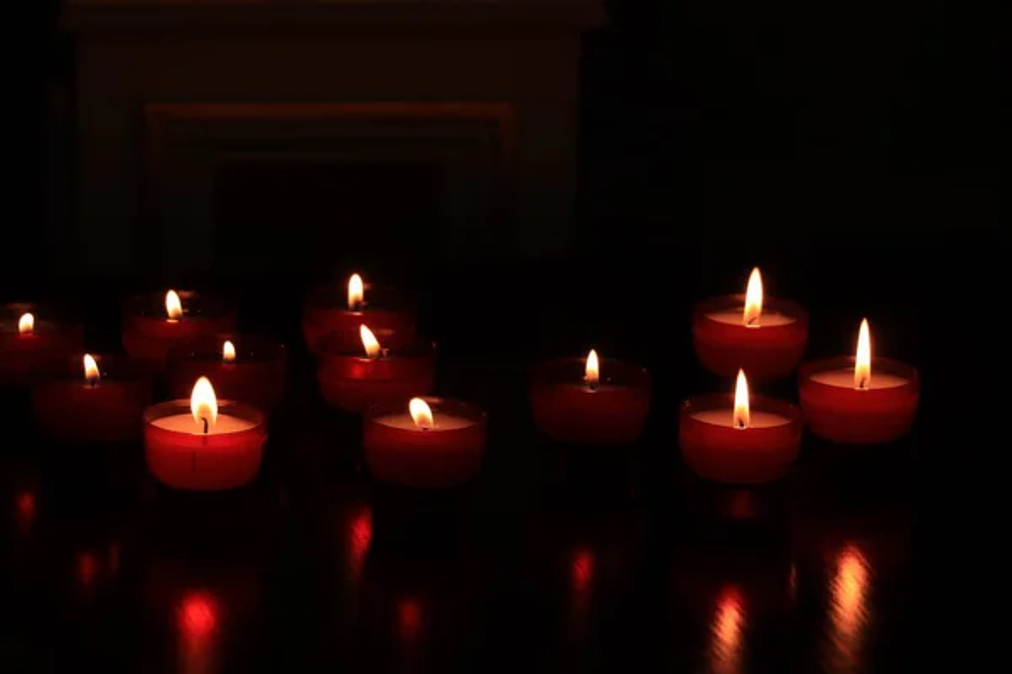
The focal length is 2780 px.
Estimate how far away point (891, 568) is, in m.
1.106
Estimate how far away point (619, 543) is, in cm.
112.3
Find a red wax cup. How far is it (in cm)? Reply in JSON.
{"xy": [425, 445], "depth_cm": 113.9}
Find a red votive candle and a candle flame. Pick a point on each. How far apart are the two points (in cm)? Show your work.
Red votive candle: pixel (859, 396), depth ≈ 122.3 cm
Candle flame: pixel (862, 358), depth ≈ 125.9 cm
Offset in the image plane ≈ 1.8 cm
Depth offset = 125.9 − 122.3 = 3.6 cm
Total distance = √(offset in the image plane² + depth offset²) = √(1.8² + 3.6²) = 4.0 cm
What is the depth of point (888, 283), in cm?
153.1
